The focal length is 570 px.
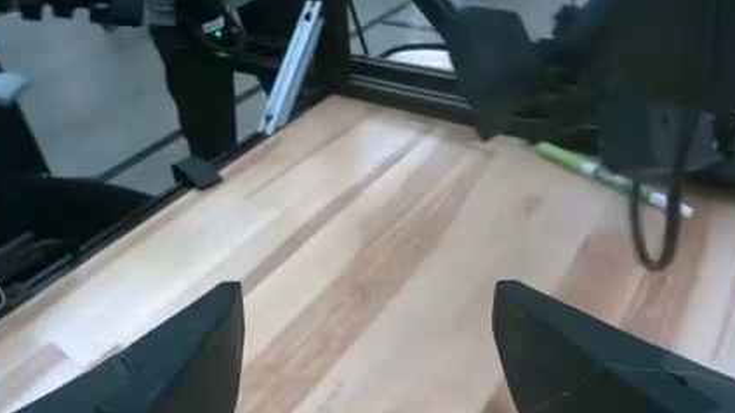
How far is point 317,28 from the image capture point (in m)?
0.60

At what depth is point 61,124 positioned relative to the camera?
8.173 ft

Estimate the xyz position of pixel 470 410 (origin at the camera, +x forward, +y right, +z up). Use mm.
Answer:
(320, 56, -113)

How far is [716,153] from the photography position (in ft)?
1.07

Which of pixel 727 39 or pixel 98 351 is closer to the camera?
pixel 727 39

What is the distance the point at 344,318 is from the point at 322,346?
0.03 metres

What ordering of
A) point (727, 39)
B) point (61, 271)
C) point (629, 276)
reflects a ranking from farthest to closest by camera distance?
point (61, 271) > point (629, 276) > point (727, 39)

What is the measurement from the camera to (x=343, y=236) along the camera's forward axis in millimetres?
446

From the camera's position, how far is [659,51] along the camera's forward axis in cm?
23.1

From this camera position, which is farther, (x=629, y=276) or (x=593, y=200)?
(x=593, y=200)

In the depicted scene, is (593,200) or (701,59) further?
(593,200)

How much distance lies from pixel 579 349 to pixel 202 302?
5.8 cm

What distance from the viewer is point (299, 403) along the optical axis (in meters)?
0.33

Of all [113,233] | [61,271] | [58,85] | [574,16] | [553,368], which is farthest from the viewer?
[58,85]

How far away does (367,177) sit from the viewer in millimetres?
512

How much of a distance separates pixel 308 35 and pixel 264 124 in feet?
0.34

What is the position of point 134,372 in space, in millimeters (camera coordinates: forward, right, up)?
(67, -29, -20)

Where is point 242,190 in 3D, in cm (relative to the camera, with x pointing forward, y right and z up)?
(50.7, -11.5, 1.5)

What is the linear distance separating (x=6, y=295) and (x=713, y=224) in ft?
1.72

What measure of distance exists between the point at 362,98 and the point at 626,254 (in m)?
0.33

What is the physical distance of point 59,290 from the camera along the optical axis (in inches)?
16.21

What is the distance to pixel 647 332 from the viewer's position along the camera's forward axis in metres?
0.36

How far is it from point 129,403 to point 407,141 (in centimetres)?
51.0
